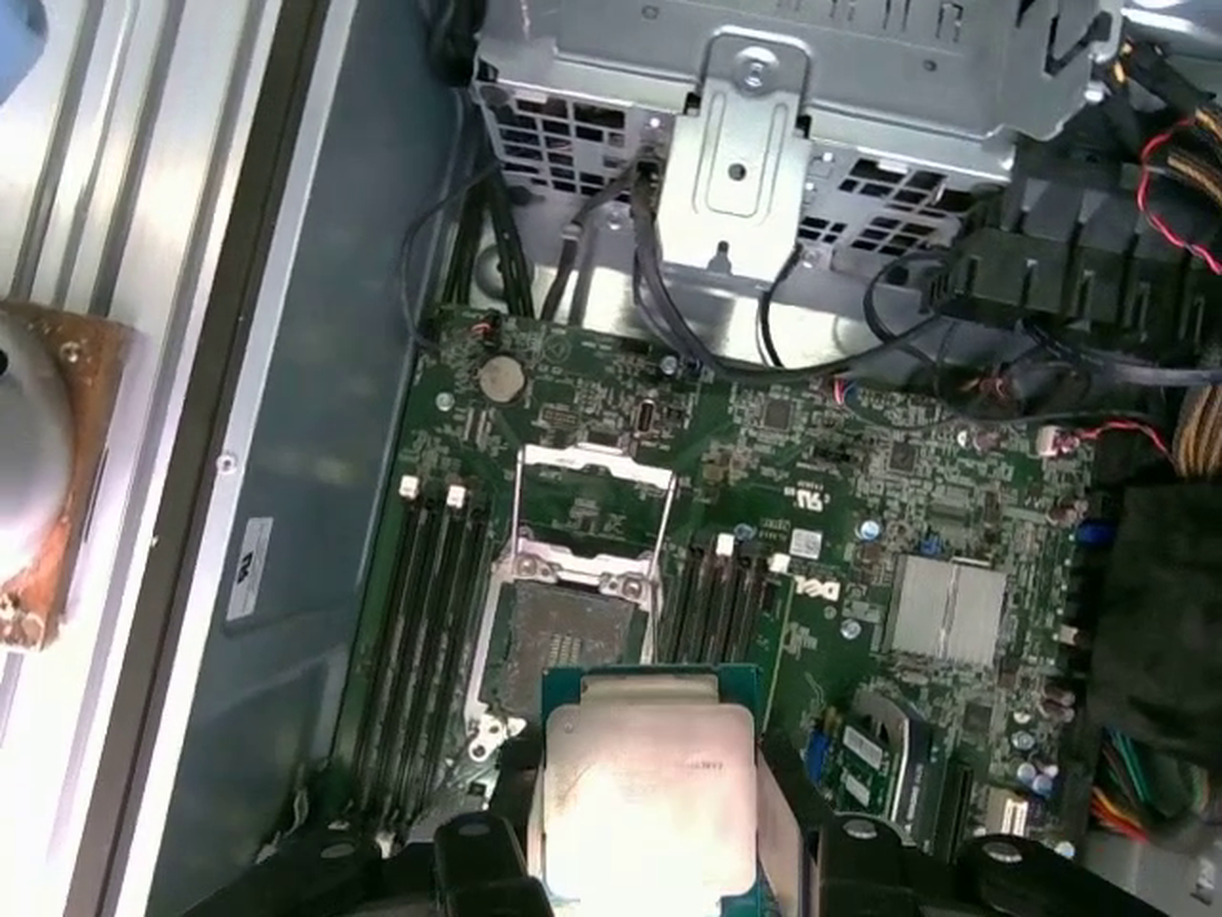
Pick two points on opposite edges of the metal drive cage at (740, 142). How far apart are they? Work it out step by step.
True span ≈ 19.7 cm
Edge pixels: (493, 142), (1014, 142)
Apparent span = 1014 − 493 = 521 px
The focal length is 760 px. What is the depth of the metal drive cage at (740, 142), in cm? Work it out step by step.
Distance from the camera = focal length × true span ÷ apparent span = 760 × 19.7 ÷ 521 = 28.7 cm
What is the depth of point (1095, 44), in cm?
20.9
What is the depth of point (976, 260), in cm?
26.5
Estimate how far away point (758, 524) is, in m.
0.334
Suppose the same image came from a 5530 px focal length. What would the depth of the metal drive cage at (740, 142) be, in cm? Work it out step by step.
Distance from the camera = focal length × true span ÷ apparent span = 5530 × 19.7 ÷ 521 = 209.1 cm
